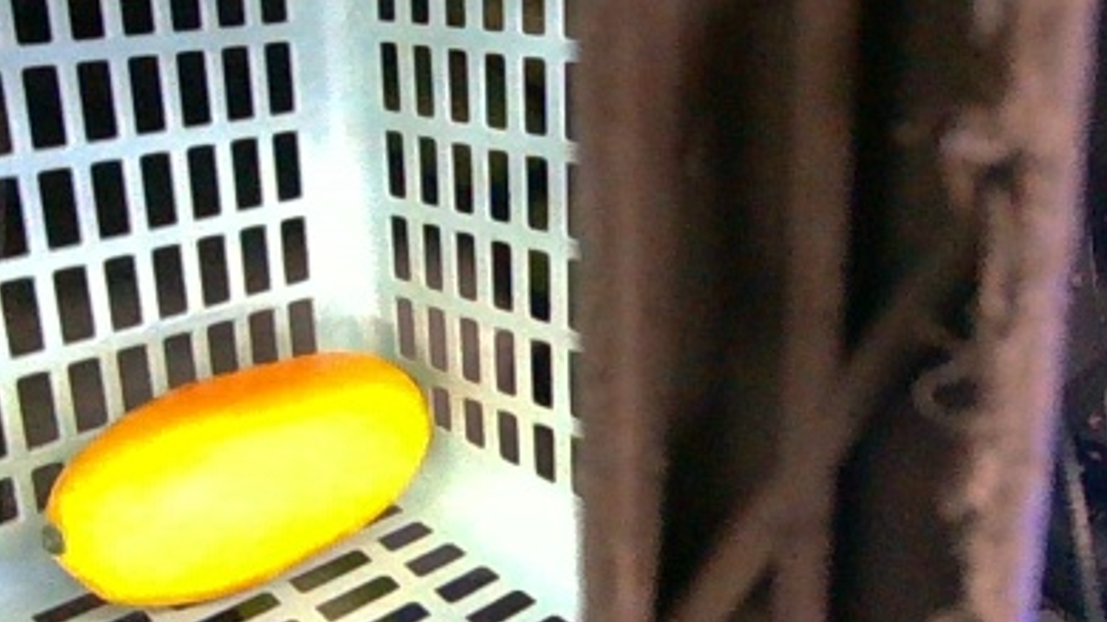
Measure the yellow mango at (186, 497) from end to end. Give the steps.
Real span ≈ 11.0 cm
Edge pixels: (51, 550), (427, 405)
Apparent span = sqrt((427 - 51)^2 + (550 - 405)^2) = 403 px
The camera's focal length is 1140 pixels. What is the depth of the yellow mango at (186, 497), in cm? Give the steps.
Distance from the camera = focal length * real span / apparent span = 1140 * 11.0 / 403 = 31.1 cm
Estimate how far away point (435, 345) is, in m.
0.35
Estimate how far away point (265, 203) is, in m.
0.33
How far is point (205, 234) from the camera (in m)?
0.32
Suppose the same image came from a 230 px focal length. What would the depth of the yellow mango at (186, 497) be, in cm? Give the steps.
Distance from the camera = focal length * real span / apparent span = 230 * 11.0 / 403 = 6.3 cm
